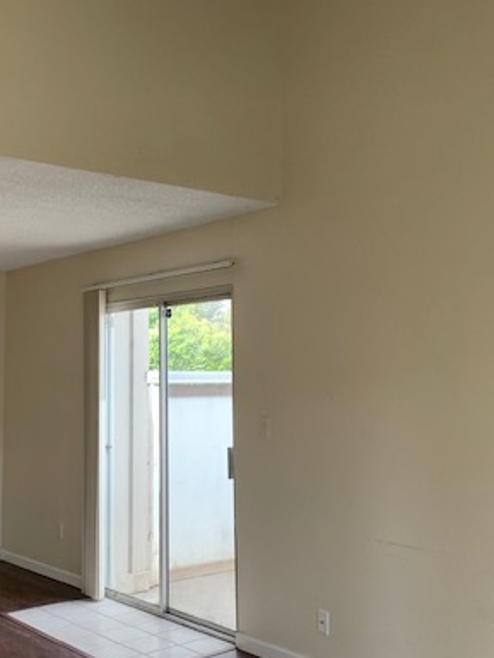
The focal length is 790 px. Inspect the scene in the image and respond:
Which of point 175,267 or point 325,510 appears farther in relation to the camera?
point 175,267

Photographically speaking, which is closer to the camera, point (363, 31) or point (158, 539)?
point (363, 31)

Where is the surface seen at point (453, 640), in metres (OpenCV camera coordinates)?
(0.87, 1.32, 3.43)

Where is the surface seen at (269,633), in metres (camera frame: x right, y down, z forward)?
(0.12, 1.63, 4.29)

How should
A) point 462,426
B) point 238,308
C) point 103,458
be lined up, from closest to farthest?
point 462,426 < point 238,308 < point 103,458

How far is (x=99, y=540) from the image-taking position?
5.38 metres

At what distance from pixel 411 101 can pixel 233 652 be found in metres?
3.05

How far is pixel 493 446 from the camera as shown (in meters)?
3.32

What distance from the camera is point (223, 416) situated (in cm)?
477

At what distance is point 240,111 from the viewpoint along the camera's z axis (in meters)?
4.16

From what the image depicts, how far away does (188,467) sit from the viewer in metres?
4.99

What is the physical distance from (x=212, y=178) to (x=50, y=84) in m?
0.95

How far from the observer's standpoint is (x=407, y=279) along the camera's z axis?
3.67 meters

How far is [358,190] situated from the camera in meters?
3.92

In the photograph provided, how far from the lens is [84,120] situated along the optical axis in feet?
11.7

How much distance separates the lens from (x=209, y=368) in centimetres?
489

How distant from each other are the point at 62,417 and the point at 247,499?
7.08ft

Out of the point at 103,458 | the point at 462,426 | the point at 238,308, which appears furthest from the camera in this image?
the point at 103,458

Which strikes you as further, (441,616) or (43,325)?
(43,325)

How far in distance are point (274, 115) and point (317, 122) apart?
0.96 ft

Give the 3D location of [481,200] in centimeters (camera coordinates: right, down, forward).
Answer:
(99, -55, 340)

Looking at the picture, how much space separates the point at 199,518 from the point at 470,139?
278 cm

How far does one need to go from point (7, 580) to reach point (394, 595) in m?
3.47
